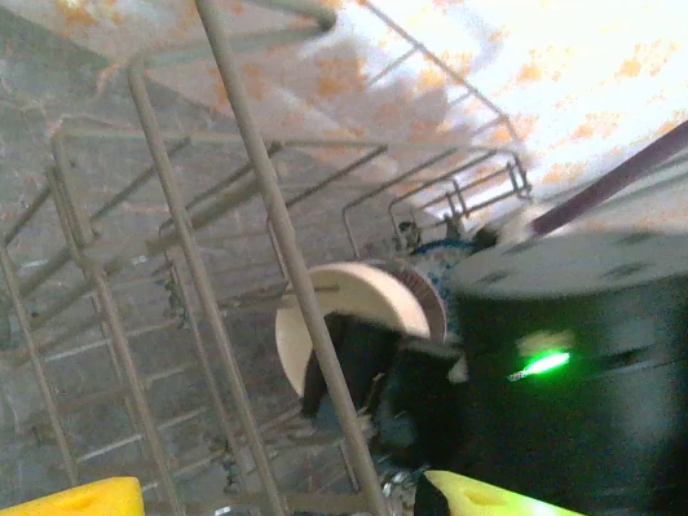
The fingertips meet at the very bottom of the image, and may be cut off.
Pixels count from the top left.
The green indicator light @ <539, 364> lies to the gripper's right.
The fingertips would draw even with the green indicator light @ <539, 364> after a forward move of 2.9 cm.
